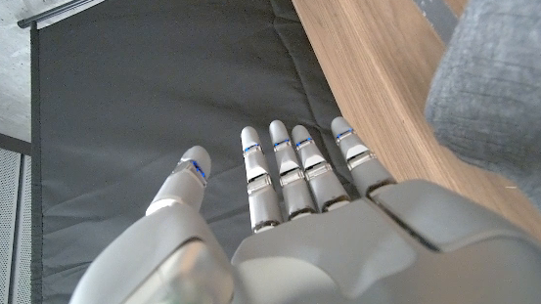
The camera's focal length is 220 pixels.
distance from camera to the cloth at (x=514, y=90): 9.0 cm
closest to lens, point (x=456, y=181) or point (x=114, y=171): point (x=456, y=181)
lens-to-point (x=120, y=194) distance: 51.7 cm
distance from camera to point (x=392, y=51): 23.9 cm
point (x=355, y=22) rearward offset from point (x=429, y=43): 10.6 cm
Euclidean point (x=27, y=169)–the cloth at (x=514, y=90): 180.1 cm
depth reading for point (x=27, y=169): 116.5 cm
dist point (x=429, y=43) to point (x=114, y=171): 64.2 cm
